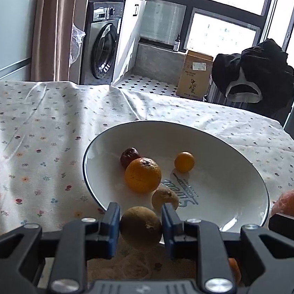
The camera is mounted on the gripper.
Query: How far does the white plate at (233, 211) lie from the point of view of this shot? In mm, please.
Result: About 275 mm
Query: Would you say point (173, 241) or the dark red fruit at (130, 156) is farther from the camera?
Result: The dark red fruit at (130, 156)
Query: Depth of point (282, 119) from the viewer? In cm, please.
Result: About 124.5 cm
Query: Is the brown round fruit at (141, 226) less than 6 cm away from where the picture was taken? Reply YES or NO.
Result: NO
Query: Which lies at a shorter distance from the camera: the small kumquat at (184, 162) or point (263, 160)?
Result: The small kumquat at (184, 162)
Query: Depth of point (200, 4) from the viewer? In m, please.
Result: About 2.412 m
